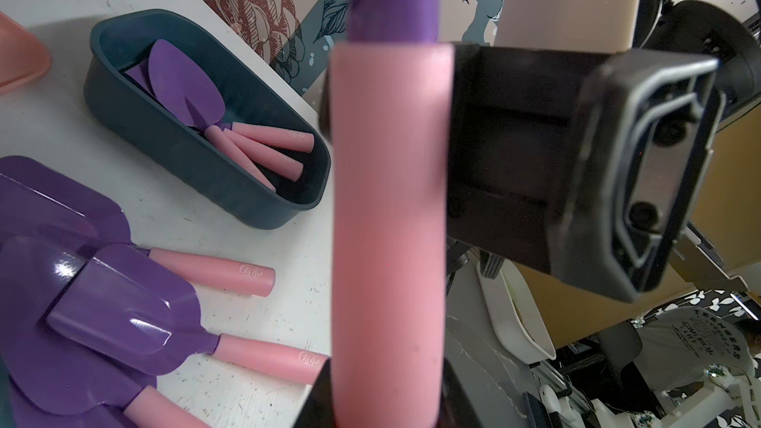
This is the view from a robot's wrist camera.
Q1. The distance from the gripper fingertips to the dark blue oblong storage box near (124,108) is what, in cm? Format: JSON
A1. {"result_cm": 30.7}

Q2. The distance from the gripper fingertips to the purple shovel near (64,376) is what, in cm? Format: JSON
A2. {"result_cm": 19.9}

